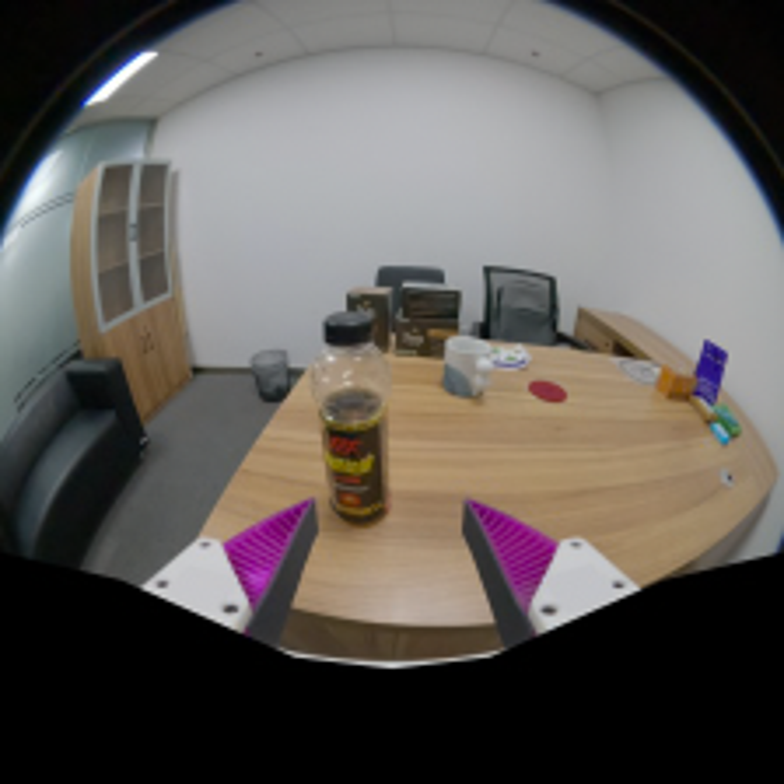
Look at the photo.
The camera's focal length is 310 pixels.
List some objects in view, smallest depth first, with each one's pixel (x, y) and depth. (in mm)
- plastic bottle: [351, 376]; 237 mm
- white mug: [467, 358]; 541 mm
- red coaster: [547, 390]; 612 mm
- dark brown box: [414, 299]; 666 mm
- dark brown box: [362, 299]; 687 mm
- dark brown box: [414, 337]; 711 mm
- white plate: [505, 358]; 750 mm
- black office chair: [523, 306]; 1365 mm
- black office chair: [390, 278]; 1613 mm
- trash can: [271, 372]; 1803 mm

